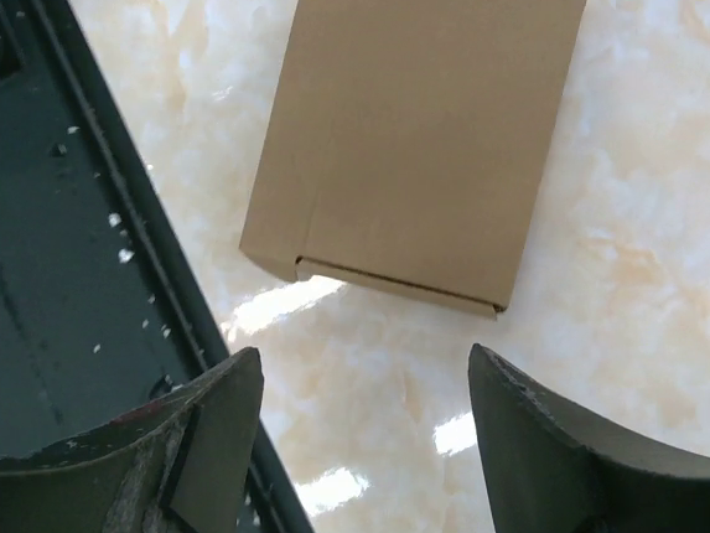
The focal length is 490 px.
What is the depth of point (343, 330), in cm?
21.5
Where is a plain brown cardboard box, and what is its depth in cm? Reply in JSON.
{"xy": [415, 114], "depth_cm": 18.5}
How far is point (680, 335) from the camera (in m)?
0.209
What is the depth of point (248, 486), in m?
0.218
